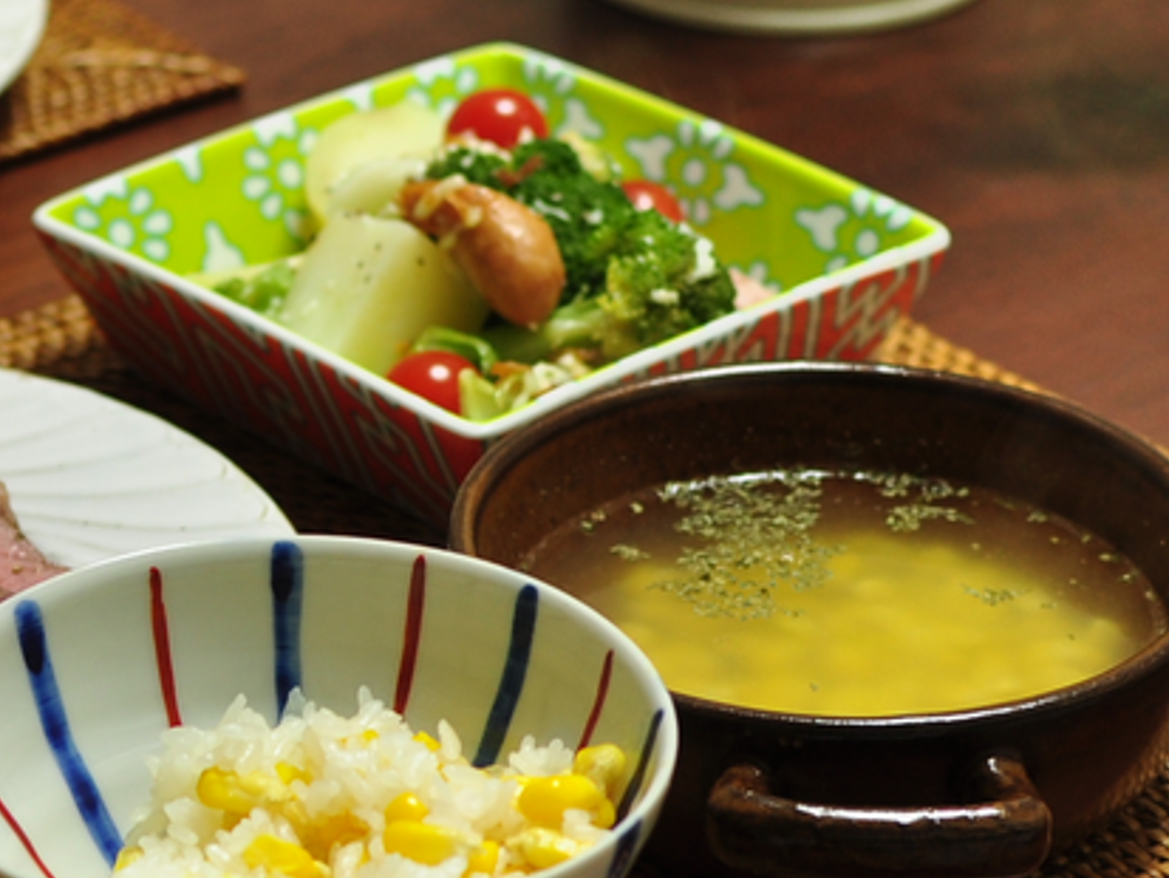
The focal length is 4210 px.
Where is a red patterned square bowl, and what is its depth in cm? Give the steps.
Location: (383, 426)
Edges: (69, 281), (943, 230)
Size in the image = √((943 - 69)² + (281 - 230)²) = 875 px
Physical size ≈ 19.1 cm
Depth = focal length × physical size / size in the image = 4210 × 19.1 / 875 = 91.9 cm
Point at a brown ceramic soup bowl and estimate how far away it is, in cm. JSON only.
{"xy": [926, 754], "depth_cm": 72.1}
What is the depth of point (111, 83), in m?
1.077
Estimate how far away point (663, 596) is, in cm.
79.1
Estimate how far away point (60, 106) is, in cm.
107.1
